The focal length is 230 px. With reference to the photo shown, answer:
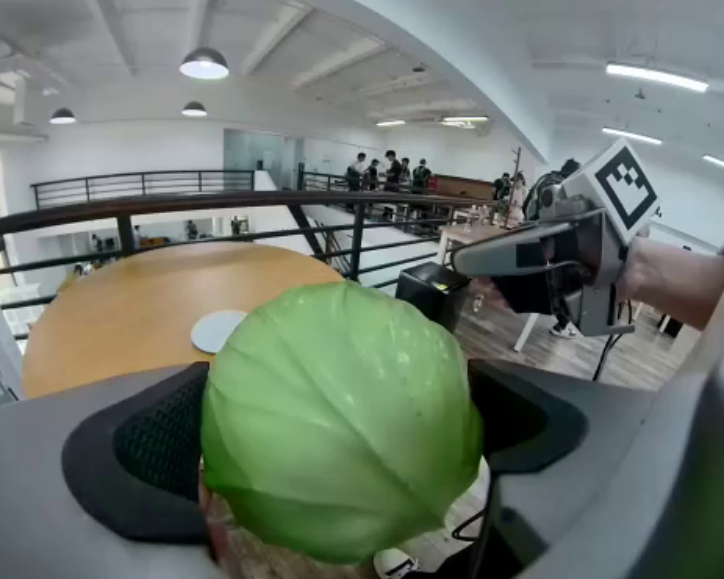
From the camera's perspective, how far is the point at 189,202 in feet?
2.87

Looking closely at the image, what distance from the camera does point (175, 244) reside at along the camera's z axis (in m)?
0.92

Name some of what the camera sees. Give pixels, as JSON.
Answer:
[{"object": "cabbage", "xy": [343, 421]}]

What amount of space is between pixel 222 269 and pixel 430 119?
7.09 metres

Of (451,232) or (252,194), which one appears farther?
(451,232)

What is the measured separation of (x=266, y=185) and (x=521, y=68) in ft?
19.09

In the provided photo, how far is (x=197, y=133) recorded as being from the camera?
4.42 m

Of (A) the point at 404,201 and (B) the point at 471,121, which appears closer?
(A) the point at 404,201

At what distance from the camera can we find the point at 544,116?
349.7 cm

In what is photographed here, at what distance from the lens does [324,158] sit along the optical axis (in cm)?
648.9

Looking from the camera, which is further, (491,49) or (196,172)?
(196,172)

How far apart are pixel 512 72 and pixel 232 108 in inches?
249.78

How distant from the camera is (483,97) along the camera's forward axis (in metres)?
1.95

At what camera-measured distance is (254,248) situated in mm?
1022

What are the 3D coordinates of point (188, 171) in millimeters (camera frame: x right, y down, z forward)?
(-4490, -2921, 4659)

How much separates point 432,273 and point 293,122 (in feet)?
22.03

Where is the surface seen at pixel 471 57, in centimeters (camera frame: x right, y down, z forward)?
(114.9, -220.2, 154.1)

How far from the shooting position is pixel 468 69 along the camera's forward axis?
61.28 inches
